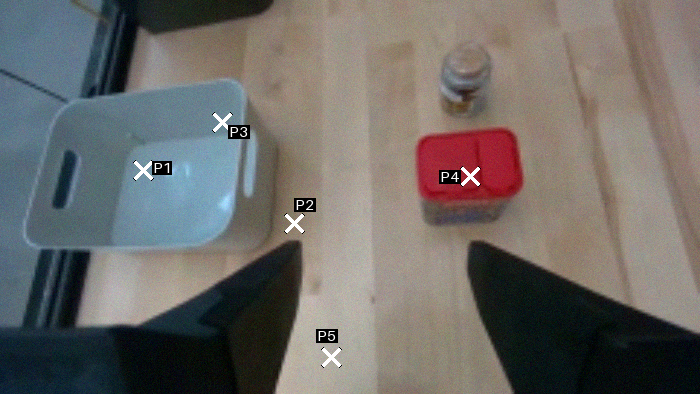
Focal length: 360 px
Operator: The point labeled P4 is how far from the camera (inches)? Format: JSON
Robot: {"answer_in": 8.9}
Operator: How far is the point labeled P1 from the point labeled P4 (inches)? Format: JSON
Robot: {"answer_in": 13.3}
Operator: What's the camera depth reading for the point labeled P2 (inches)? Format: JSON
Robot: {"answer_in": 13.0}
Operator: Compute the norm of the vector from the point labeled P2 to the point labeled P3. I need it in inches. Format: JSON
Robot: {"answer_in": 4.9}
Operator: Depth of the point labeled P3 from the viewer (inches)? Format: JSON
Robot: {"answer_in": 13.7}
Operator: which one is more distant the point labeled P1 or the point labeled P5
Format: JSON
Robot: {"answer": "point labeled P1"}
